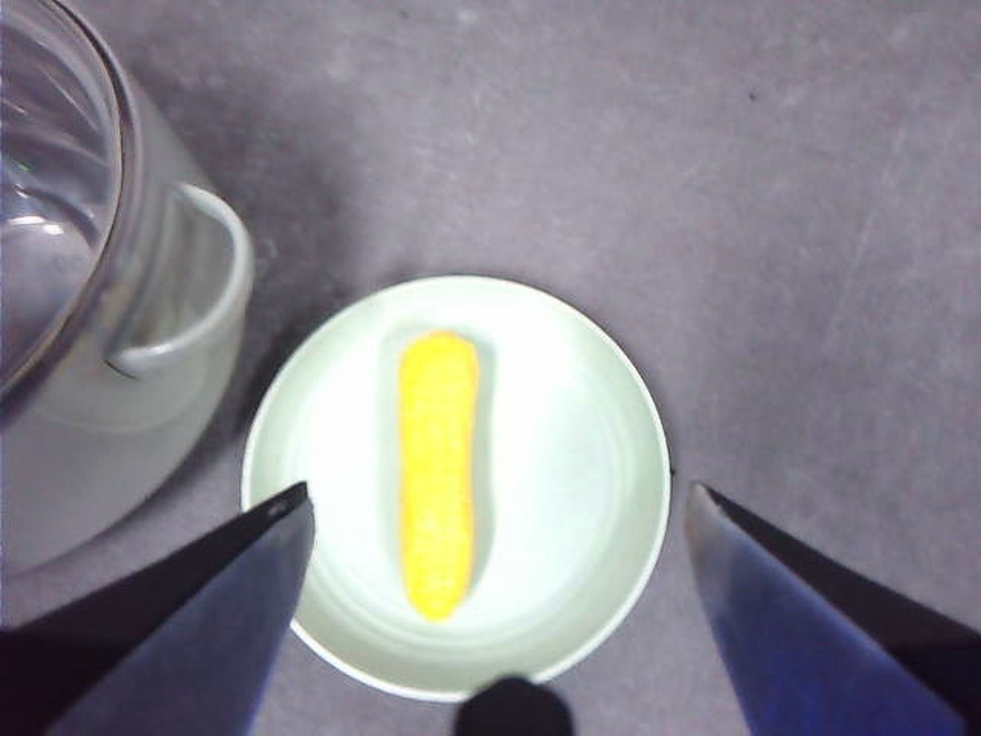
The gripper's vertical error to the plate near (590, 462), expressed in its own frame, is 4.0 in down.
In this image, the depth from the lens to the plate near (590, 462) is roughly 13.8 in.
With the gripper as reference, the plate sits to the right.
